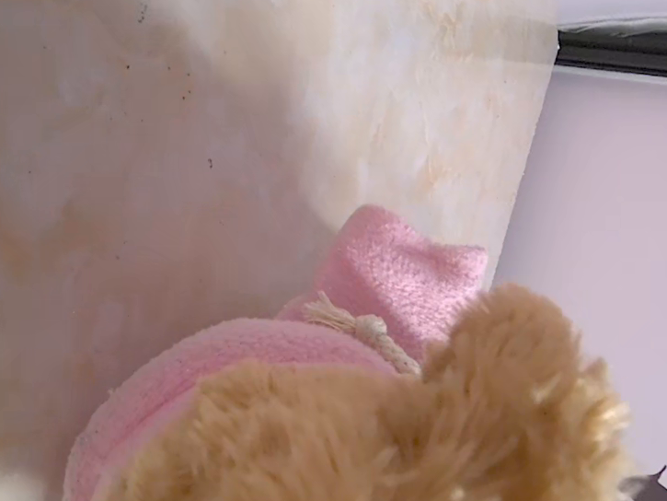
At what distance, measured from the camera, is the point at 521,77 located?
0.623 meters

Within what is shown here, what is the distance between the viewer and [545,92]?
75.1 centimetres

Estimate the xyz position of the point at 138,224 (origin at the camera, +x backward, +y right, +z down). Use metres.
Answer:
(-0.192, -0.061, -0.008)

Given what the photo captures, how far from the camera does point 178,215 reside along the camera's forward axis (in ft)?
0.683

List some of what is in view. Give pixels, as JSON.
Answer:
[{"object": "pink shirt", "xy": [378, 276]}]

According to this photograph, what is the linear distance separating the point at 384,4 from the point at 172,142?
0.161 meters

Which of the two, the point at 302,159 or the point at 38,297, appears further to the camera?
the point at 302,159

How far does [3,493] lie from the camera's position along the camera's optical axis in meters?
0.165

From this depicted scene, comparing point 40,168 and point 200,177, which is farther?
point 200,177

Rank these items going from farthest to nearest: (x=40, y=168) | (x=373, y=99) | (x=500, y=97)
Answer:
(x=500, y=97) → (x=373, y=99) → (x=40, y=168)

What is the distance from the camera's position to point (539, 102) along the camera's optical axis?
737 millimetres

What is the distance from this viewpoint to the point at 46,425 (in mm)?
174

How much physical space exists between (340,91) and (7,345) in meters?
0.188

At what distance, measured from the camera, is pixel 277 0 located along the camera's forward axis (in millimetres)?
233

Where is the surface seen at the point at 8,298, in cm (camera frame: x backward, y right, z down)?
(-15.5, -8.4, 1.2)

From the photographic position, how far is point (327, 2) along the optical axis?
10.43 inches

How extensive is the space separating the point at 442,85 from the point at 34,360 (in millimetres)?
323

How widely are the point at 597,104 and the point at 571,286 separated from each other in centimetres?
22.1
